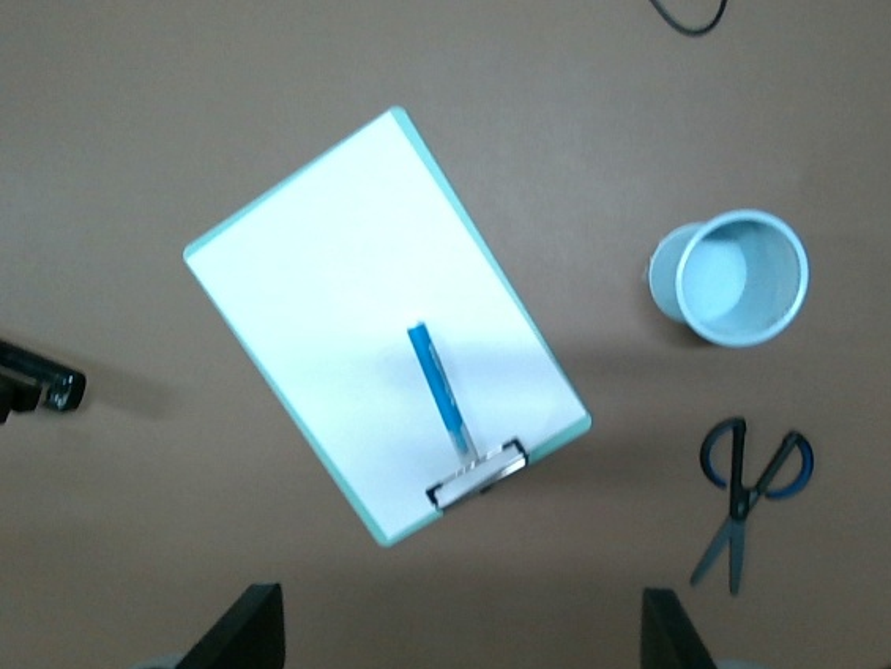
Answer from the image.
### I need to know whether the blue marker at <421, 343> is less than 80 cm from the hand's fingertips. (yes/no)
Yes

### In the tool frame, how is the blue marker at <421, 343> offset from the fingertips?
Left 5.7 cm, up 5.1 cm, forward 35.0 cm

